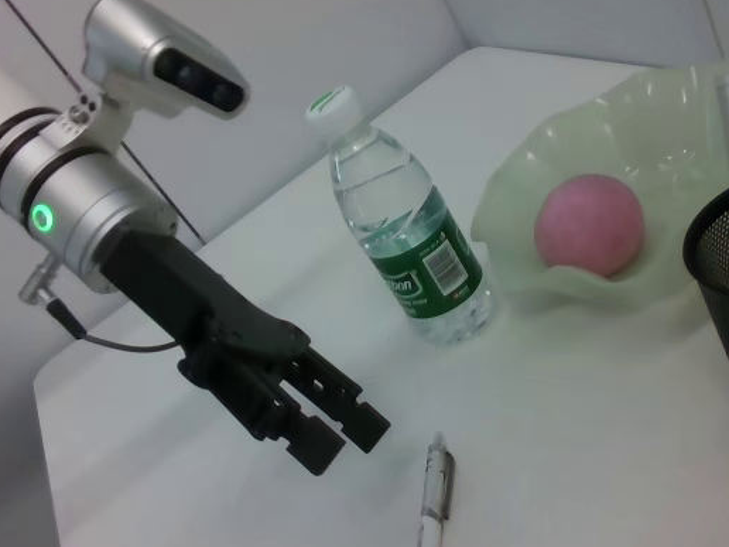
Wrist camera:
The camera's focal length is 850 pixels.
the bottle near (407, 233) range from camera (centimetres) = 51.4
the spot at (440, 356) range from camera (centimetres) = 55.7
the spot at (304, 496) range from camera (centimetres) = 51.9
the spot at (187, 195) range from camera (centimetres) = 91.4
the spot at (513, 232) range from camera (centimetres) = 55.5
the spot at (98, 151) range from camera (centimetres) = 49.3
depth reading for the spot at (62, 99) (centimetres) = 84.1
